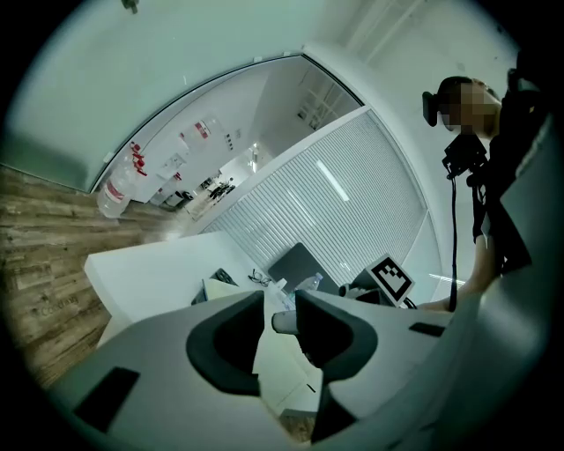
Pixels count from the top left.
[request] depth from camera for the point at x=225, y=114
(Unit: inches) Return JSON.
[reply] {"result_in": 52.6}
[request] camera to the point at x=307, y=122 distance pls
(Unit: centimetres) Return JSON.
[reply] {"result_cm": 278.3}
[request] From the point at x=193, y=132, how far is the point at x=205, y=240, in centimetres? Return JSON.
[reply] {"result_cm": 146.4}
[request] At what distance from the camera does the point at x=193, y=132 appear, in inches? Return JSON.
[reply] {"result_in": 43.9}
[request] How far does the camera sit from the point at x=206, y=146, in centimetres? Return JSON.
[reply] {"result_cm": 158.8}
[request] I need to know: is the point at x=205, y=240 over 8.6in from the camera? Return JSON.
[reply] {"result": true}
